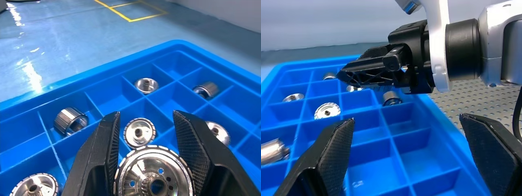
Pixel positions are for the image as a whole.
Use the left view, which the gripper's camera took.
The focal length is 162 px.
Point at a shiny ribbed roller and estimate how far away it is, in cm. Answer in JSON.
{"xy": [153, 173], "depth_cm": 7.2}
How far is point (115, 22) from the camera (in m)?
0.495
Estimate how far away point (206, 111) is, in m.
0.197
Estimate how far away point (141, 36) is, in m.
0.425
